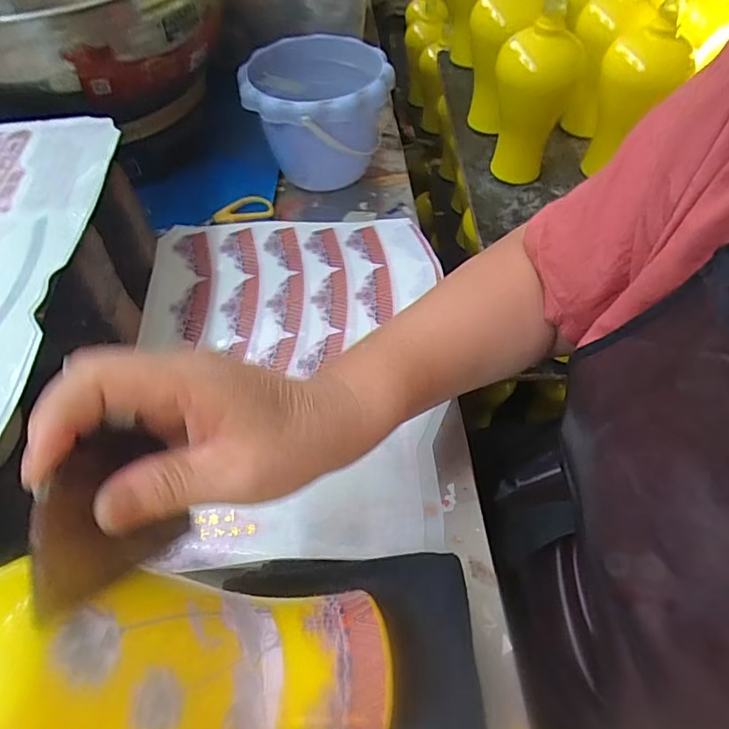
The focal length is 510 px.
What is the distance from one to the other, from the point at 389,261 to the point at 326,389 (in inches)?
11.94

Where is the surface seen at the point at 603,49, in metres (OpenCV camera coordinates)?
(0.291, -0.383, 0.620)

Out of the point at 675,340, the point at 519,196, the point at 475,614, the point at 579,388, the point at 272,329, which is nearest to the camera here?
the point at 675,340

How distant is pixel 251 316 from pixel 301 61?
320 millimetres

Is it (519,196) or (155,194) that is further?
(519,196)

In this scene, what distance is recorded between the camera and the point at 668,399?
21.6cm

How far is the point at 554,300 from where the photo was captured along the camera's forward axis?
32.4 cm

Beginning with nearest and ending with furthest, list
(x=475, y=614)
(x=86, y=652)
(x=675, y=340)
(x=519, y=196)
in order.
(x=86, y=652)
(x=675, y=340)
(x=475, y=614)
(x=519, y=196)

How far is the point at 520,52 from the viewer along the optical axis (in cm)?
60.6

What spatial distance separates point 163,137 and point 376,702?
1.876 ft

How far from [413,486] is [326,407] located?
167 millimetres

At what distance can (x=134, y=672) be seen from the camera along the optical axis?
0.17 metres

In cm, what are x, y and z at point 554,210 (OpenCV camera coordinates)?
(12.1, -9.7, 32.1)

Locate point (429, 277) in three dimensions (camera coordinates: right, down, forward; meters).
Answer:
(0.065, -0.086, 0.503)

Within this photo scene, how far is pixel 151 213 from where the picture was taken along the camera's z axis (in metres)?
0.57

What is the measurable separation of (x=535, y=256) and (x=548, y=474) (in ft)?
0.56

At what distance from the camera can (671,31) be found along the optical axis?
57.9 centimetres

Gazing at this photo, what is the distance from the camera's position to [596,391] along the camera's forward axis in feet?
0.88

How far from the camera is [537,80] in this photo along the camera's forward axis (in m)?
0.61

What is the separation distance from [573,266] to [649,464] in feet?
0.42

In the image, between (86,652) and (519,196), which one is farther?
(519,196)

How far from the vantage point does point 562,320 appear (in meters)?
0.33

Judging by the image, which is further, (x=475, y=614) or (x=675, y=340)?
(x=475, y=614)
